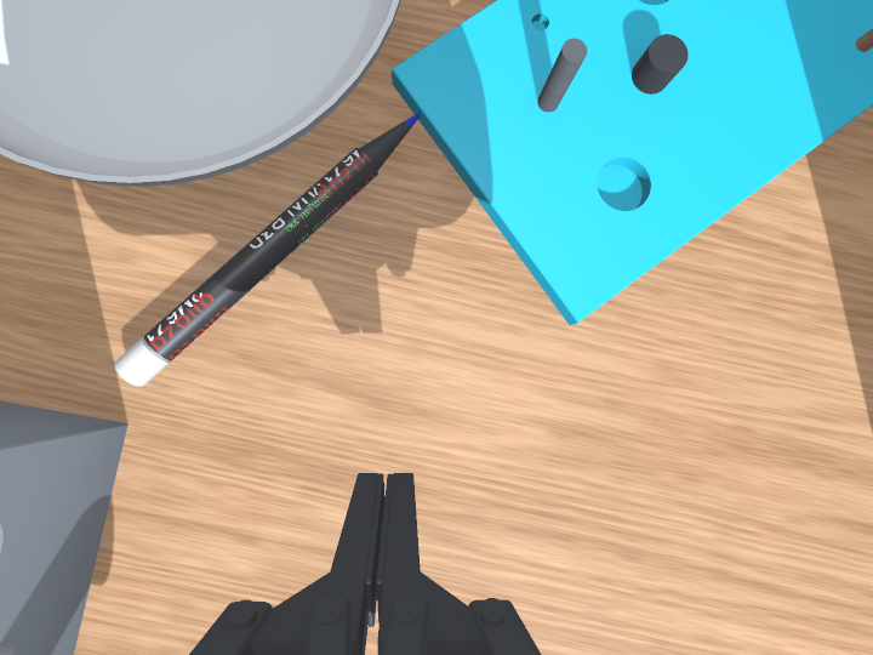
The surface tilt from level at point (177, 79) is 0°.
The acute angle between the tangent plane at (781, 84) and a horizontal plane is 0°.
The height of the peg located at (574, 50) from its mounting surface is 0.03 meters.
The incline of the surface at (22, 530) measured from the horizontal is 90°.
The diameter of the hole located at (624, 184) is 0.02 meters.
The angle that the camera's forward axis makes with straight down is 6°.
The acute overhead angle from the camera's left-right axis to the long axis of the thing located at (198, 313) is 44°.
